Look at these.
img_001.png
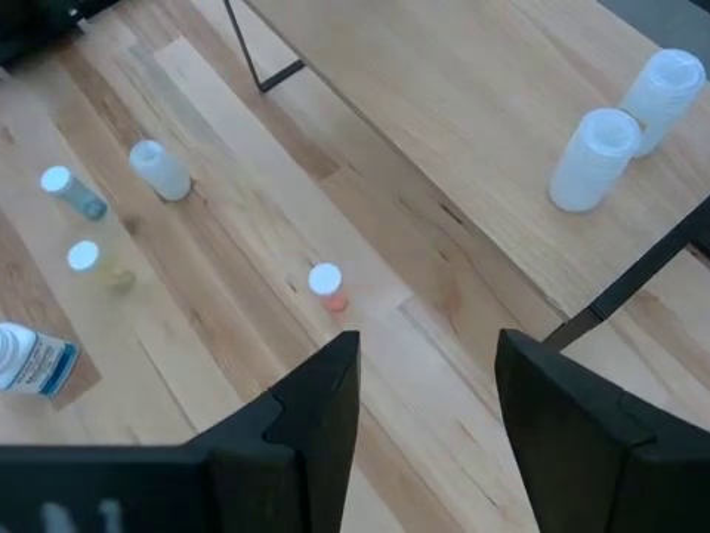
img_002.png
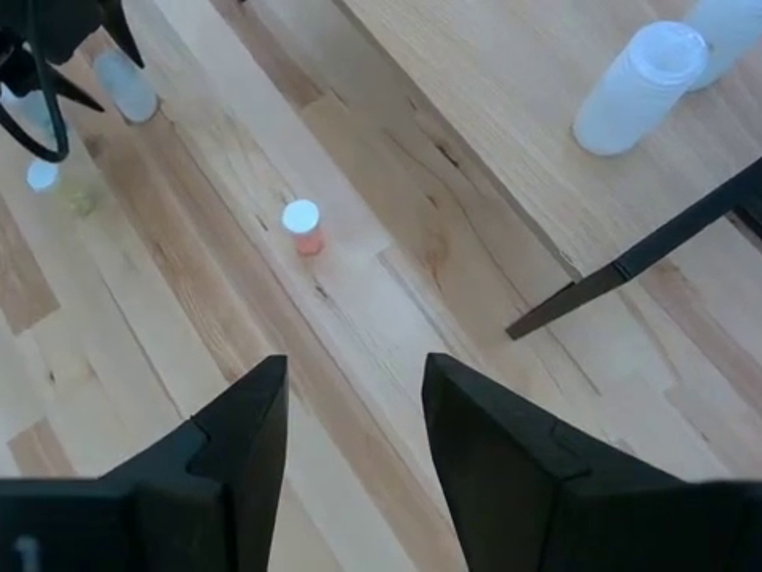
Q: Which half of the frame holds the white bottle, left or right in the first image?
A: left
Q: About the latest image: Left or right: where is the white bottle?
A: right
